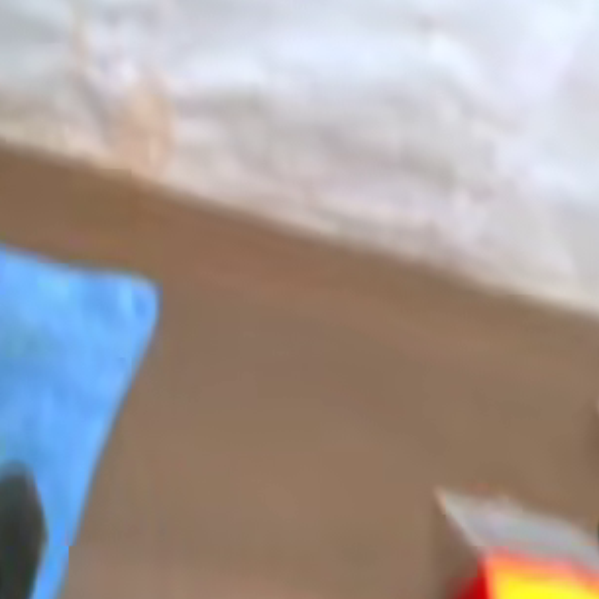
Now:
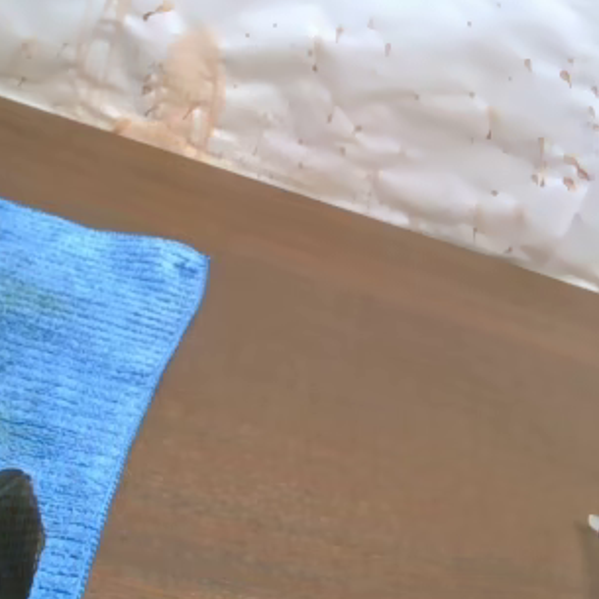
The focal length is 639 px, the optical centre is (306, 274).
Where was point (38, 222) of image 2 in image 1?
[21, 268]
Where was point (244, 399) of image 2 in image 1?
[184, 415]
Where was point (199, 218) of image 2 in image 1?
[154, 247]
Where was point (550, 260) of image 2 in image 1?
[459, 261]
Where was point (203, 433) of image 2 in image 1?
[152, 445]
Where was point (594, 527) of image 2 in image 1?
[443, 501]
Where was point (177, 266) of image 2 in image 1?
[134, 301]
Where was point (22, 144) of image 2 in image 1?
[3, 184]
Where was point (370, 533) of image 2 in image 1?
[270, 515]
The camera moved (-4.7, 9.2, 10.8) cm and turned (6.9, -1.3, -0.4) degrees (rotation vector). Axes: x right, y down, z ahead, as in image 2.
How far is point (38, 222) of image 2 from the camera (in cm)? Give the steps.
Match in image 1: (21, 268)
Lens distortion: small
Corrected for the turn = (21, 268) rotated by (-6.9, 1.3, 0.4) degrees = (36, 343)
Parallax in y = 343 - 222 = 121 px
Pixels from centre = 343 - 274 = 69 px
Depth = (focal length * move down - pixels from centre * move ahead) / parallax = (639 * 9.2 - 69 * 10.8) / 121 = (5878.8 - 745.2) / 121 = 5133.6 / 121 = 42.4 cm
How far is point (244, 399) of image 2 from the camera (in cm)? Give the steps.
Match in image 1: (184, 415)
Lens distortion: small
Corrected for the turn = (184, 415) rotated by (-6.9, 1.3, 0.4) degrees = (194, 497)
Parallax in y = 497 - 399 = 98 px
Pixels from centre = 497 - 274 = 223 px
Depth = (focal length * move down - pixels from centre * move ahead) / parallax = (639 * 9.2 - 223 * 10.8) / 98 = (5878.8 - 2408.4) / 98 = 3470.4 / 98 = 35.4 cm
